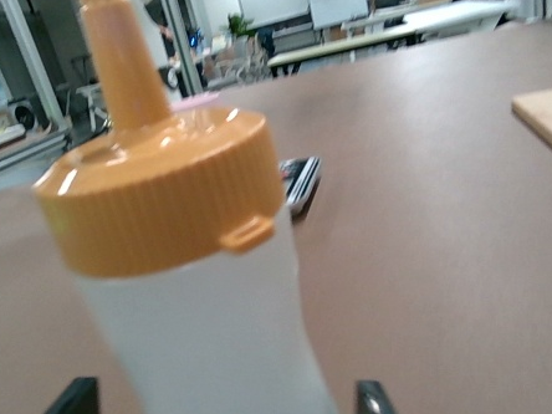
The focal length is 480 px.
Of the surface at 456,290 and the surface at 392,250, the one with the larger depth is the surface at 392,250.
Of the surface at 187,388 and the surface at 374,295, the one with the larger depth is the surface at 374,295.
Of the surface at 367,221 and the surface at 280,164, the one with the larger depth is the surface at 280,164.
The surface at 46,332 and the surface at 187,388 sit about three hundred eleven millimetres from each other.
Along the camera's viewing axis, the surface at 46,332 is three hundred sixty-seven millimetres out.
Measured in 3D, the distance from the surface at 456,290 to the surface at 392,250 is seventy-three millimetres.
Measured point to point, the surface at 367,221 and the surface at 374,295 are one hundred eighteen millimetres apart.
